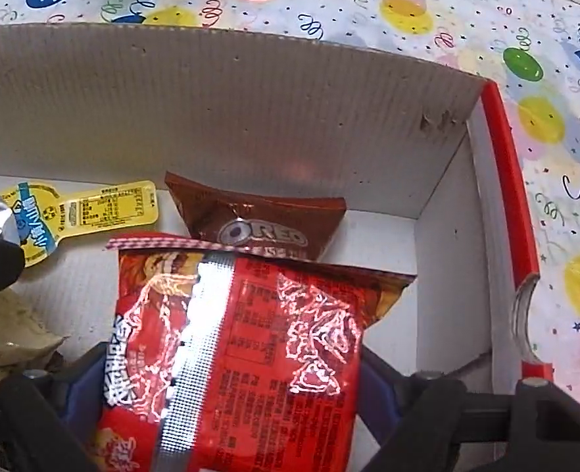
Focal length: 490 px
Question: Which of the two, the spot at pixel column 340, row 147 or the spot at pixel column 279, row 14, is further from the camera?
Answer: The spot at pixel column 279, row 14.

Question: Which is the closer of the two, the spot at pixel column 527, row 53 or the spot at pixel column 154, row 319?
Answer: The spot at pixel column 154, row 319.

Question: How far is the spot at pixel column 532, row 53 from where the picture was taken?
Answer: Approximately 0.374 m.

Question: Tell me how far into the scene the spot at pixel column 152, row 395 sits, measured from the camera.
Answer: Approximately 0.117 m.

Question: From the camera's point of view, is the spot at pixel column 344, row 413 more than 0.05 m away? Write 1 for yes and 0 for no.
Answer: 1

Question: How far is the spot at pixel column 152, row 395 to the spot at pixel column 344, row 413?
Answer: Approximately 0.051 m.

